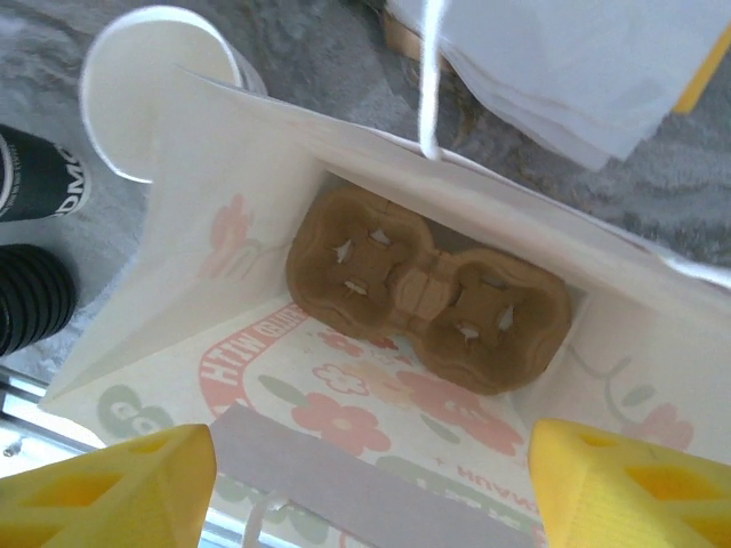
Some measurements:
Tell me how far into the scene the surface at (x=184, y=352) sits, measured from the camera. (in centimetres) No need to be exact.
about 20 cm
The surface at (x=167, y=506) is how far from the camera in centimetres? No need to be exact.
about 7 cm
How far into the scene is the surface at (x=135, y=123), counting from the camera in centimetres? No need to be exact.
about 25 cm
